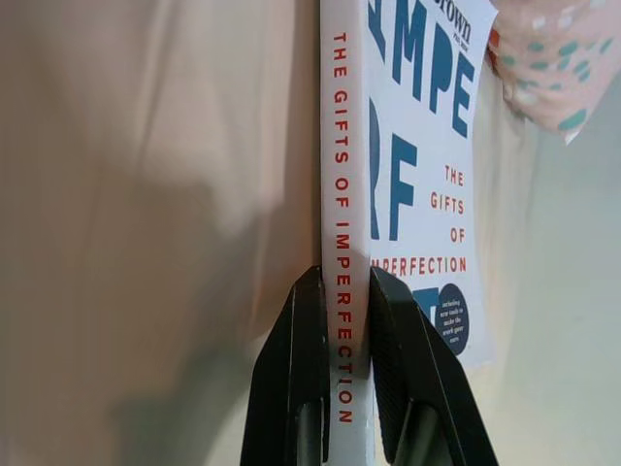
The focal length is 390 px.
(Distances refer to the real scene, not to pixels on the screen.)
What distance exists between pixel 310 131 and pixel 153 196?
55 millimetres

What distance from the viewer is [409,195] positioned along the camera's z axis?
0.143m

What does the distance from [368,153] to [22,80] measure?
73 millimetres

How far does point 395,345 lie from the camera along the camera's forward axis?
0.250ft

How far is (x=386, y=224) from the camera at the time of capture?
126 millimetres

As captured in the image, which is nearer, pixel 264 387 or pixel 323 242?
pixel 264 387

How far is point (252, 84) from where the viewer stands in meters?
0.096

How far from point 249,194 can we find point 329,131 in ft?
0.084

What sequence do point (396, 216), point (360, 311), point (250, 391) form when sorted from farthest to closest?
point (396, 216)
point (360, 311)
point (250, 391)

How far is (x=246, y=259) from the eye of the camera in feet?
0.324

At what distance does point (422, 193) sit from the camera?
0.153 meters

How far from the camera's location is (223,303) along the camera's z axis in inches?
3.66

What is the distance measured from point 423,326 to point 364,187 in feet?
0.120

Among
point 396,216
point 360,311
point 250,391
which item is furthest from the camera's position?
point 396,216

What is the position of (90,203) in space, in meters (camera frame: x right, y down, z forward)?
(-0.040, -0.005, 0.072)

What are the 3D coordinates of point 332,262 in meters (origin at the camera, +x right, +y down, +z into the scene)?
(0.005, 0.008, 0.097)

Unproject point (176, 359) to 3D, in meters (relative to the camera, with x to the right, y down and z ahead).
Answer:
(-0.028, 0.027, 0.082)

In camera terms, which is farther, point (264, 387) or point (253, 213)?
point (253, 213)

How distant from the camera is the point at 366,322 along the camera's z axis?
0.094 metres

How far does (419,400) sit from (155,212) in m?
0.059

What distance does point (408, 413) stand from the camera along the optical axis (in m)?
0.067
